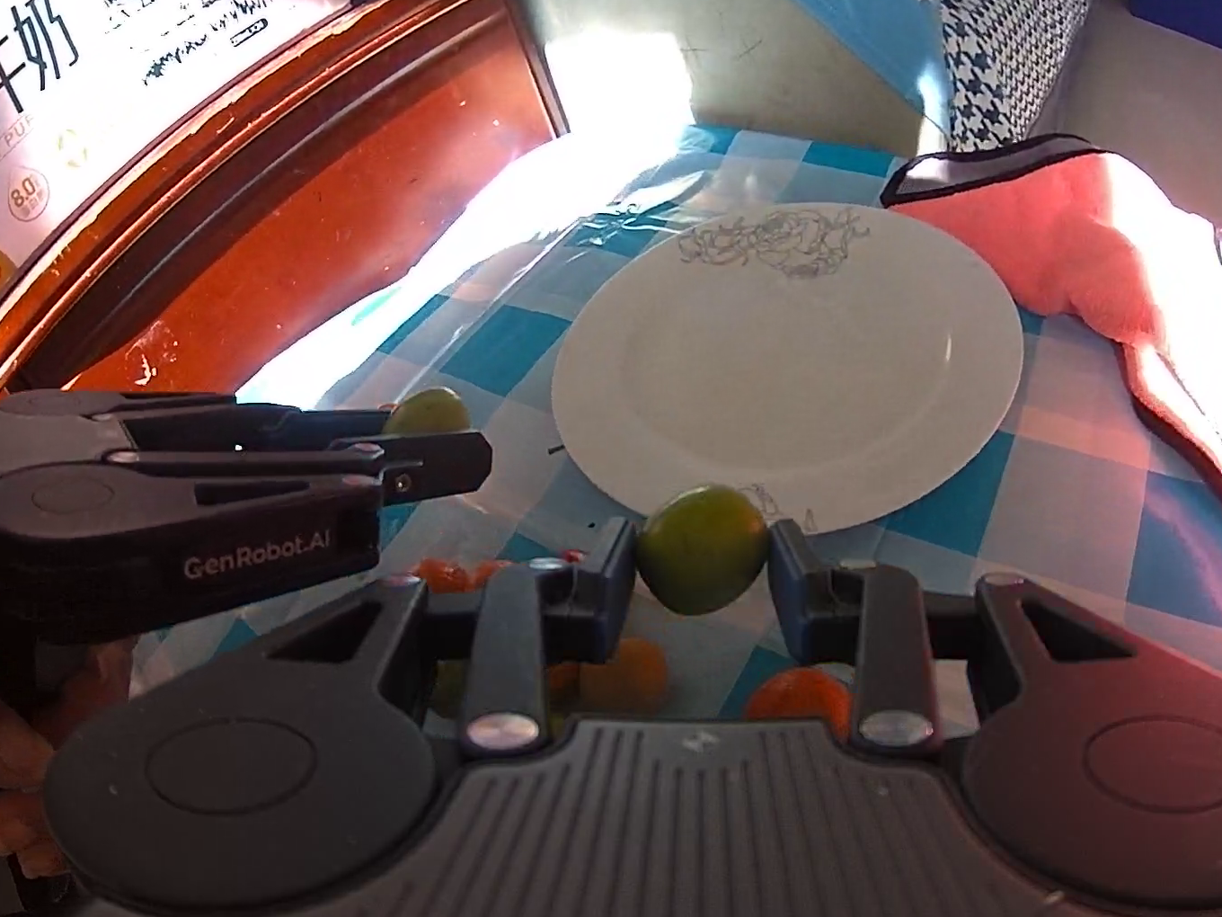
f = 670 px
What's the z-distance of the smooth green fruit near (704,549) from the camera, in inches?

approximately 5.3 in

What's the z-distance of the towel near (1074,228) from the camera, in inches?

approximately 11.1 in

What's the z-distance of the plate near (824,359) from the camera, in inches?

approximately 11.3 in

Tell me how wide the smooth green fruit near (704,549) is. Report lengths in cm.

approximately 2.9 cm

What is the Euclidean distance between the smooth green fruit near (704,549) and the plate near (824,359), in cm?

approximately 16.7 cm

